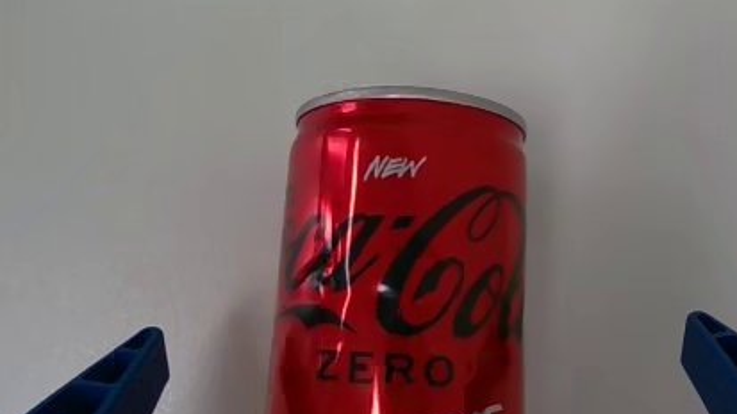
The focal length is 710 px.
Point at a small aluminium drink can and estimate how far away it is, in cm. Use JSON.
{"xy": [397, 398], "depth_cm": 12.1}
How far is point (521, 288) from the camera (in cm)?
14.2
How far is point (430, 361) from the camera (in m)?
0.123
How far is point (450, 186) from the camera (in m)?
0.132
